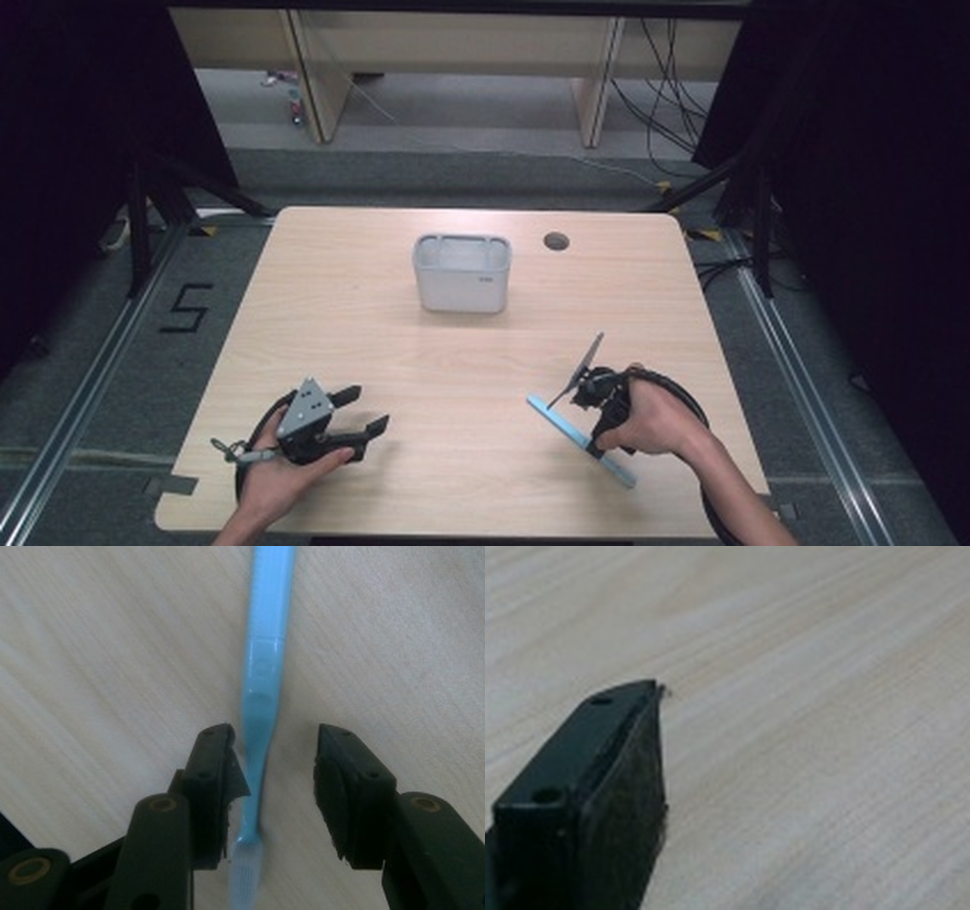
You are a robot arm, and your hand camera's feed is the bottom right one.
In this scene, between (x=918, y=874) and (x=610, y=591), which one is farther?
(x=610, y=591)

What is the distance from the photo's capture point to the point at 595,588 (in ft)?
0.643

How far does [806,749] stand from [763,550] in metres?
0.079

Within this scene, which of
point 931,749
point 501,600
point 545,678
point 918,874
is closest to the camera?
point 918,874

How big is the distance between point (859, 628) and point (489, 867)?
0.132 metres

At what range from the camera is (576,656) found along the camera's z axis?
17.7cm

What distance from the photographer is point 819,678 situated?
0.552ft

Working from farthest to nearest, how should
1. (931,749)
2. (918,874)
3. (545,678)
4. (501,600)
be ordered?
(501,600), (545,678), (931,749), (918,874)

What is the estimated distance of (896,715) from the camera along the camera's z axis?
0.159 m

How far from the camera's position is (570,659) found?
0.580ft

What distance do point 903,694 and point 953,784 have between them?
0.093 ft

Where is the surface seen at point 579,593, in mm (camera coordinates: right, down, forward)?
(-41, -38, 194)

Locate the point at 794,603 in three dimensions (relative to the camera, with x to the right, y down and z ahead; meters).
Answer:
(0.019, -0.035, 0.188)

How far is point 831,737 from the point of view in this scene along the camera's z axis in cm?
15.5

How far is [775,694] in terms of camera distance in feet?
0.542

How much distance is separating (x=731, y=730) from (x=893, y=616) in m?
0.060

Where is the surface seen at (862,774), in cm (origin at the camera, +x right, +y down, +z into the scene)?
(3.0, 1.0, 14.8)

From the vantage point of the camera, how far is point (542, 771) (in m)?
0.077

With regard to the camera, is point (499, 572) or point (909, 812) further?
point (499, 572)

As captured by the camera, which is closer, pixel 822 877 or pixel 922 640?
pixel 822 877

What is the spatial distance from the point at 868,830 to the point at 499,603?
0.121 m

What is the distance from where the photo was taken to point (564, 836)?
0.070 metres
